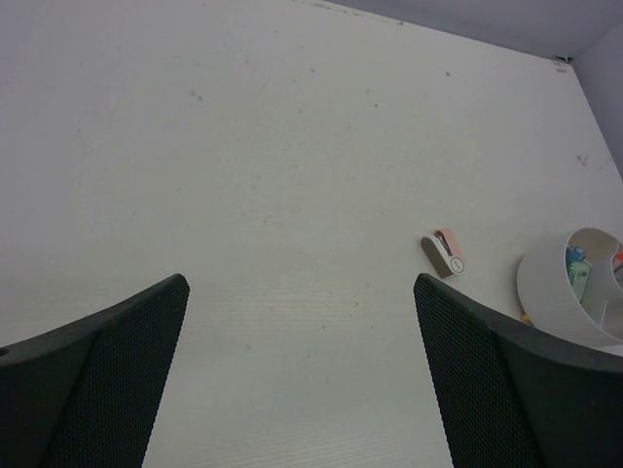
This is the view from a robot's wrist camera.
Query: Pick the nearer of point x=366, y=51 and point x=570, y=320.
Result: Point x=570, y=320
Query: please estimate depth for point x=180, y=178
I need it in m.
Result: 0.430 metres
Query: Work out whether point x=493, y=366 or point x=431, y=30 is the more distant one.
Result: Point x=431, y=30
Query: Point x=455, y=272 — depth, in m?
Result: 0.480 metres
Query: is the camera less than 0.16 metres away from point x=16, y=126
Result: No
